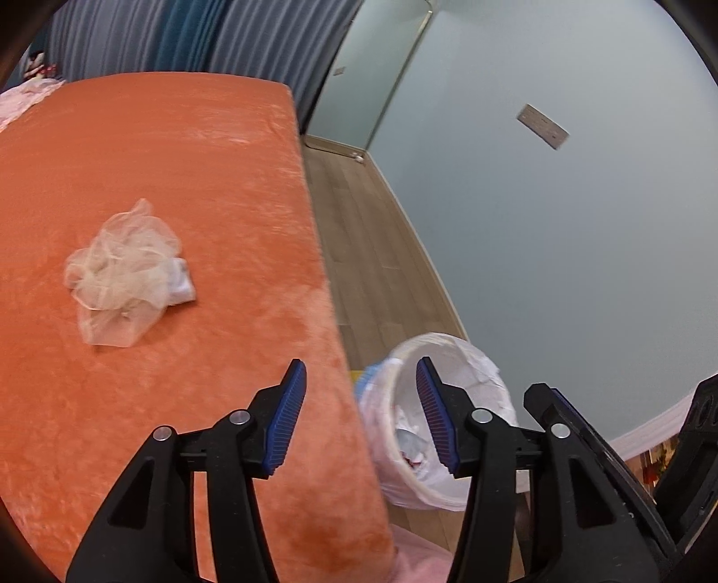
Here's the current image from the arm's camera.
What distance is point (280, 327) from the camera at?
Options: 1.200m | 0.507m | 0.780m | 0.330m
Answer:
0.330m
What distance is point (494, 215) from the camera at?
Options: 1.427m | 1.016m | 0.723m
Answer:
1.016m
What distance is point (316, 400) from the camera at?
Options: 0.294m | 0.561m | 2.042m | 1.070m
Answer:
0.294m
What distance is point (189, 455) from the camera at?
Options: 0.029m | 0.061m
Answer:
0.061m
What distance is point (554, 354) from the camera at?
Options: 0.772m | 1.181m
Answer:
0.772m
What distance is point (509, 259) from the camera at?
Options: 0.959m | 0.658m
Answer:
0.959m
